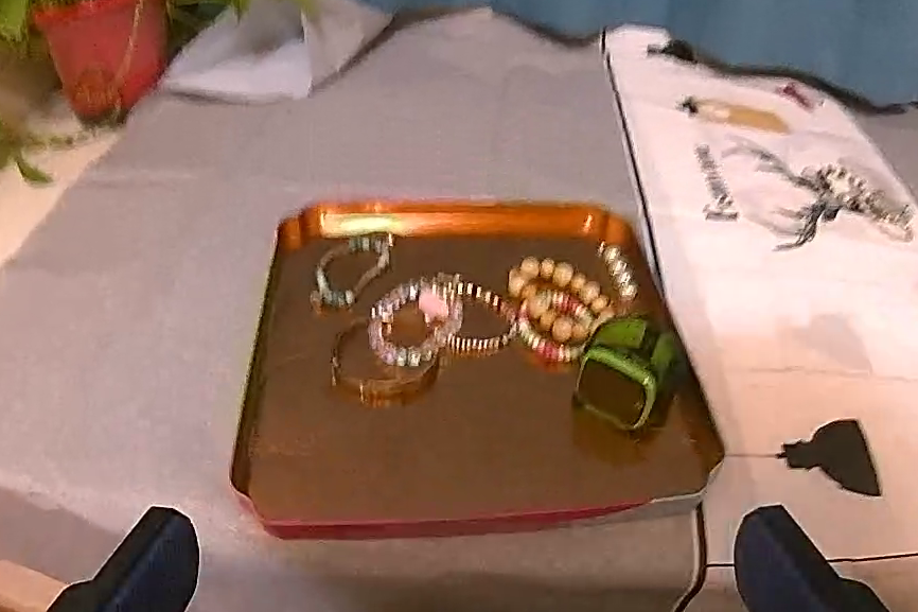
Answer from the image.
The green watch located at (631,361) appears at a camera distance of 32.6 cm.
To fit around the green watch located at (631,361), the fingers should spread 5.1 cm.
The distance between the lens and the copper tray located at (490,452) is 33.6 cm.
